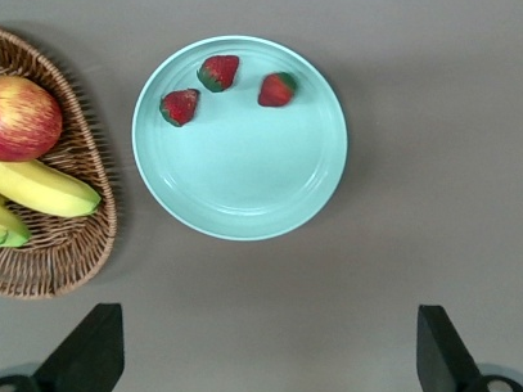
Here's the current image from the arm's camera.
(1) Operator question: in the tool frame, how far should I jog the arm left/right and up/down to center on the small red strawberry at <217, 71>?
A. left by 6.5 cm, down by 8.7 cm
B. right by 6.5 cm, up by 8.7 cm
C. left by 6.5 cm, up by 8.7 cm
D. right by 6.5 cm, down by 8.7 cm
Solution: C.
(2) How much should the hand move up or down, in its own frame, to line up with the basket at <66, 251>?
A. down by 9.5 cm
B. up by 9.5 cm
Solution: A.
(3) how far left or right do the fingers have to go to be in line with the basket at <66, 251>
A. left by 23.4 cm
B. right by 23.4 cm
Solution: A.
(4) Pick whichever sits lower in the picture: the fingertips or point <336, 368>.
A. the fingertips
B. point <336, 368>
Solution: B.
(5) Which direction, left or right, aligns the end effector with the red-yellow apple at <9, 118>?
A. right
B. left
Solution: B.
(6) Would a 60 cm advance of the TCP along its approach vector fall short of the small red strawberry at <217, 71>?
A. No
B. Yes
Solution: A.
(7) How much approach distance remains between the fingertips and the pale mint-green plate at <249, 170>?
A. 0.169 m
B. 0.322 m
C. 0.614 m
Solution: B.
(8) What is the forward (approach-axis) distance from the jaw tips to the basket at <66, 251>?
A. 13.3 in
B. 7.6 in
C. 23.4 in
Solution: A.
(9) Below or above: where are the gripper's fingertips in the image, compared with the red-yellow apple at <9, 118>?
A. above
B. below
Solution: B.
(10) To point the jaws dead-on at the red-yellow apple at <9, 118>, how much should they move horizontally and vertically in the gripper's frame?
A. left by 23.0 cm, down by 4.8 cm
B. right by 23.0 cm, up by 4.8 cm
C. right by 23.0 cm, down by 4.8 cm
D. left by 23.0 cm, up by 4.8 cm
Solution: D.
